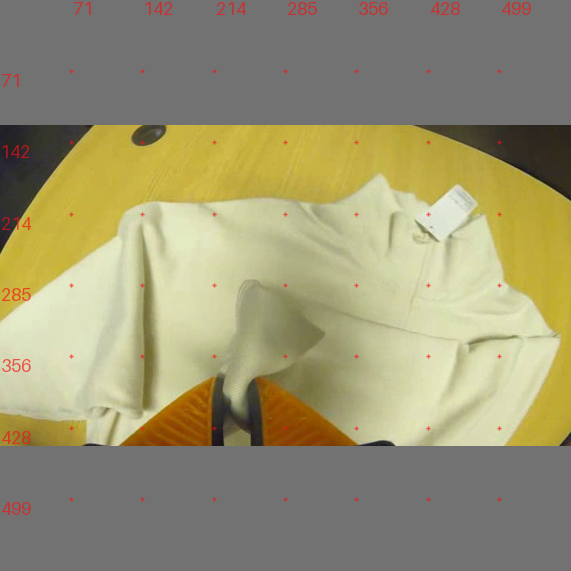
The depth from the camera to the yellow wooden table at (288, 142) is 33.5 centimetres.
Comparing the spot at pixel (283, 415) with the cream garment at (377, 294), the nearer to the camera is the spot at pixel (283, 415).
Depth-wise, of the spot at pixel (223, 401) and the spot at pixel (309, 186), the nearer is the spot at pixel (223, 401).
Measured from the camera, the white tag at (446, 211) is 29.5 centimetres away.
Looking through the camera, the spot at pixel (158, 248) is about 27.3 centimetres away.
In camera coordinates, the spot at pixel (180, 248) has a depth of 27.8 centimetres.
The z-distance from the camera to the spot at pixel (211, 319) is 25.7 centimetres.
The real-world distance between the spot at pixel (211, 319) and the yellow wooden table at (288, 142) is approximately 27.0 centimetres.
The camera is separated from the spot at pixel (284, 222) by 28.7 centimetres.
